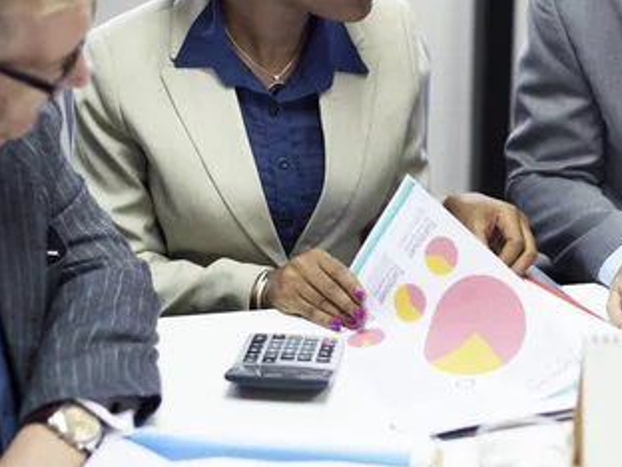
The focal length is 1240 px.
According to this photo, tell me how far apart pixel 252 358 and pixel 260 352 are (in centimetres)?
2

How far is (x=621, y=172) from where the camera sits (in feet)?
6.87

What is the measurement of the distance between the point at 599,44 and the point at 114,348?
1033 mm

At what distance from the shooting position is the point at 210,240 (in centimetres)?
197

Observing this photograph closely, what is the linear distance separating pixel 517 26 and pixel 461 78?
0.21m

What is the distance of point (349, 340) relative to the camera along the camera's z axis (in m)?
1.56

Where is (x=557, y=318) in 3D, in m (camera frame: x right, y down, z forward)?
(0.30, 0.10, 1.51)

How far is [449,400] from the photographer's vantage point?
1.40 m

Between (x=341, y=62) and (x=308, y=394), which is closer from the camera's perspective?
(x=308, y=394)

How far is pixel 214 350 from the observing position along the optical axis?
1556 mm

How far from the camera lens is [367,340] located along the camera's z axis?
156cm

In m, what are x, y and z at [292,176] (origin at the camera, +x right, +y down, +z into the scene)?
(-0.03, -0.09, 2.01)

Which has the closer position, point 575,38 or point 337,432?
point 337,432

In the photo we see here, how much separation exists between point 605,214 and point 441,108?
1530 mm

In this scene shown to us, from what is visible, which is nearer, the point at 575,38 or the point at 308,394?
the point at 308,394

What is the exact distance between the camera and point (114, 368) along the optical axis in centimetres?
138

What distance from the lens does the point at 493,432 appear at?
4.23ft

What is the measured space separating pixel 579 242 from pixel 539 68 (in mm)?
365

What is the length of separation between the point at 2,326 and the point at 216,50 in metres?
0.71

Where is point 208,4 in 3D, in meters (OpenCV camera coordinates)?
(-0.17, -0.37, 2.01)

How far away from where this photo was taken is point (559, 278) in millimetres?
2020
